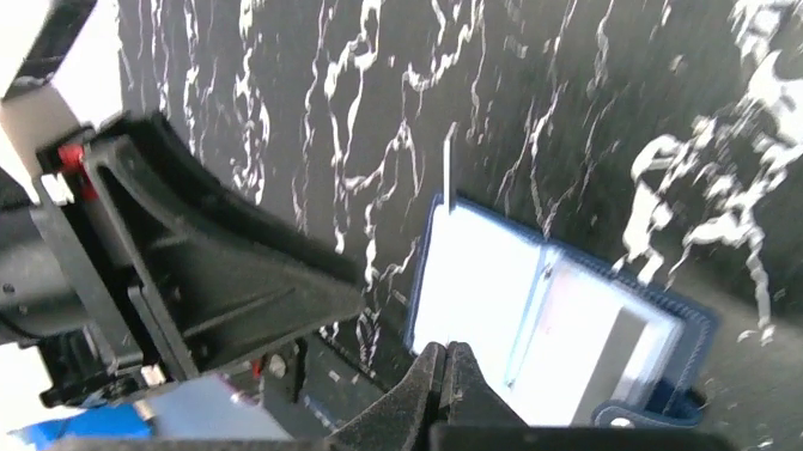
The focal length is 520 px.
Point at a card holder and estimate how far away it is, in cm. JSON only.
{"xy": [654, 317], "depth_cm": 21.4}
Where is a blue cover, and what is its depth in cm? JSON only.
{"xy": [671, 409], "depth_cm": 22.6}
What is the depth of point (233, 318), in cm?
23.3
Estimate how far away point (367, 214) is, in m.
0.334
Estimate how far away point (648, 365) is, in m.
0.220
